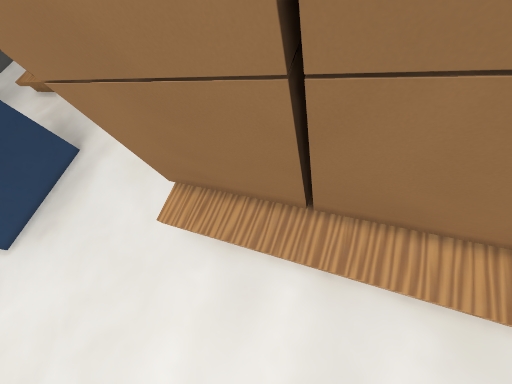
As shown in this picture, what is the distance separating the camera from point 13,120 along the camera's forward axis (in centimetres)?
106.9

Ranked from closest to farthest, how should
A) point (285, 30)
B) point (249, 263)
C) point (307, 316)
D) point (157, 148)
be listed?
point (285, 30) → point (157, 148) → point (307, 316) → point (249, 263)

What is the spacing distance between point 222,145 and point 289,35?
261 millimetres

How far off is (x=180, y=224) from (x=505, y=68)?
778mm

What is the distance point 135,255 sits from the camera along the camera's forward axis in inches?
35.90

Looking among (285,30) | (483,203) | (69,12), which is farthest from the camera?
(483,203)

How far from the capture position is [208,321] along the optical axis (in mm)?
723

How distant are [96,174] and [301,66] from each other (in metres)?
1.32

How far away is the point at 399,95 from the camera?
0.799ft

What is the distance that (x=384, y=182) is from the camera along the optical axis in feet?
1.33

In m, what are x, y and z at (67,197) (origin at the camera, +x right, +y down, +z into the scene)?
(-1.047, 0.031, 1.191)

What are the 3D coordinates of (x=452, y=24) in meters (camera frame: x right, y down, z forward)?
(0.161, -0.137, 0.175)

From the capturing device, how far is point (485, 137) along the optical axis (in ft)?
0.84

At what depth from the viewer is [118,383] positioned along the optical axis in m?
0.71

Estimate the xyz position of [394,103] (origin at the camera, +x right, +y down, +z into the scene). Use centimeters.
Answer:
(16.4, -10.5, 25.4)

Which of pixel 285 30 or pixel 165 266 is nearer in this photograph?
pixel 285 30

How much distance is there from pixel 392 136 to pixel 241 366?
0.73 meters

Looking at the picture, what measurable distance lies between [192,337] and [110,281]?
1.454 feet

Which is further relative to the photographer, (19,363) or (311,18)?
(19,363)

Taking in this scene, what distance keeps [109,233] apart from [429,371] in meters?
1.24

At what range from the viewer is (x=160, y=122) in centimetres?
46.3

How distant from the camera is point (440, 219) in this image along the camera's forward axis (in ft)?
1.52

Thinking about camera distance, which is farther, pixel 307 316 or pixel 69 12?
pixel 307 316
